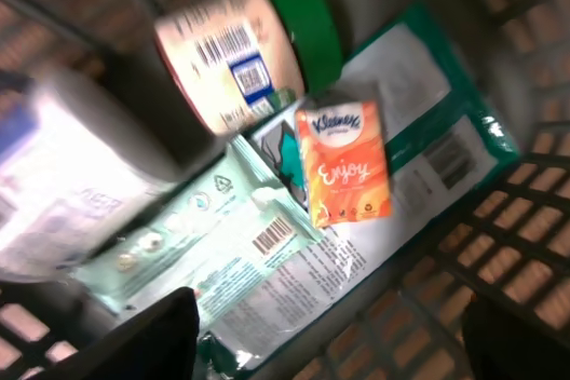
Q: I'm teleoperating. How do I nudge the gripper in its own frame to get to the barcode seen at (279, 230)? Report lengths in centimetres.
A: 3.5 left / 5.2 down / 11.9 forward
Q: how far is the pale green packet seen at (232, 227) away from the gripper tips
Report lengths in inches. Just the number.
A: 5.4
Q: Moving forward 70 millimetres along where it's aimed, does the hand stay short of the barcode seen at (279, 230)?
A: yes
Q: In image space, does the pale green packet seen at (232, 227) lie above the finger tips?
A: yes
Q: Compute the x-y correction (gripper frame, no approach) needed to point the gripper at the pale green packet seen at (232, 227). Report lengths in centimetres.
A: 6.3 left / 4.7 down
